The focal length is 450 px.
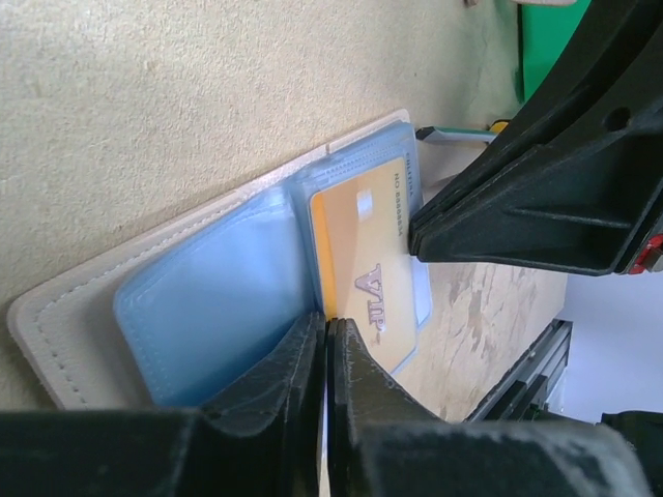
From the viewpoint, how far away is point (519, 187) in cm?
15.9

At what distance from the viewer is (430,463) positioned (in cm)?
3.1

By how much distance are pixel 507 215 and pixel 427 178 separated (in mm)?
57

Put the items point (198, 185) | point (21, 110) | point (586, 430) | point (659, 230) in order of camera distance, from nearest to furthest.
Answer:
1. point (586, 430)
2. point (21, 110)
3. point (198, 185)
4. point (659, 230)

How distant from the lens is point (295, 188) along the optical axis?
138 millimetres

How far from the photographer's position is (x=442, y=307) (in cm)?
25.8

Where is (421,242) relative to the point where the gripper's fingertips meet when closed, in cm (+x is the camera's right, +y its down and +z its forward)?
(3.7, -2.8, 2.7)

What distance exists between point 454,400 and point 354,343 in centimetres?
21.4

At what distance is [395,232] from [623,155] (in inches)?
3.47

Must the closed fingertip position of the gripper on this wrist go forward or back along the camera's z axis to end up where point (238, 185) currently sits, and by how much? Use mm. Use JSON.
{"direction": "back", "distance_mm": 24}

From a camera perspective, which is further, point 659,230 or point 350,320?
point 659,230

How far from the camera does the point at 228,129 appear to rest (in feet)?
0.393

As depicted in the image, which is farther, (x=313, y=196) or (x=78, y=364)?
(x=313, y=196)

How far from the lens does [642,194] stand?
0.511 ft

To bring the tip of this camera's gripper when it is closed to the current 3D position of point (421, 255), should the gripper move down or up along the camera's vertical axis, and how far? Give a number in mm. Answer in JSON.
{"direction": "up", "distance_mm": 23}

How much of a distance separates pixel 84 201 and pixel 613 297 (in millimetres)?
722

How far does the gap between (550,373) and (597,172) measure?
0.508 metres

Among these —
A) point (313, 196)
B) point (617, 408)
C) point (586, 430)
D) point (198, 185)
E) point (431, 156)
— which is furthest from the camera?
point (617, 408)

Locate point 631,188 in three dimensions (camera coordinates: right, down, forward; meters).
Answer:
(0.111, -0.022, 0.159)

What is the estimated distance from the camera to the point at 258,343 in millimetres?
133

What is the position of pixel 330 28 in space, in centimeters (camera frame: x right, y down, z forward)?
(0.0, -7.3, 14.8)

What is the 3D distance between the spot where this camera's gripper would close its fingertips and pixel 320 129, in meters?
0.065

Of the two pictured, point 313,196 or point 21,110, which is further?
point 313,196

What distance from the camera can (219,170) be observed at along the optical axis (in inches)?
4.68

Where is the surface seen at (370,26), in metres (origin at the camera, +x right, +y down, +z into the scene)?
(0.015, -0.083, 0.165)

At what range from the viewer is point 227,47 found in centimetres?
11.6

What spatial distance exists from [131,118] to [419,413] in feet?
0.277
